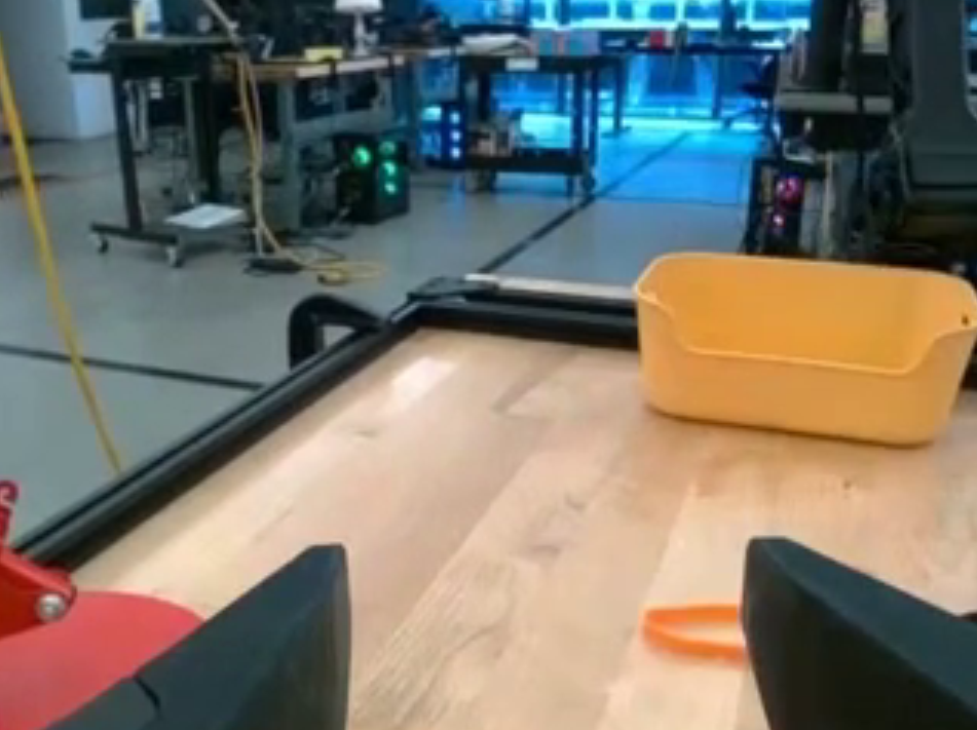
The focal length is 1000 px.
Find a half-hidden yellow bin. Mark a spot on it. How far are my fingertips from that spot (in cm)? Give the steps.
Where the fingertips would meet: at (541, 572), depth ≈ 11.0 cm
Half-hidden yellow bin: at (849, 371), depth ≈ 57.5 cm
Forward = object depth − fingertip depth = 57.5 − 11.0 = 46.5 cm
Right of the fingertips ≈ 22.1 cm
Down from the fingertips ≈ -3.5 cm
Straight-line distance = √(forward² + right² + down²) = √(46.5² + 22.1² + (-3.5)²) = 51.6 cm
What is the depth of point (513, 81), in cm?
503.4
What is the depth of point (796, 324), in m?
0.70
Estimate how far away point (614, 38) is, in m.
4.84
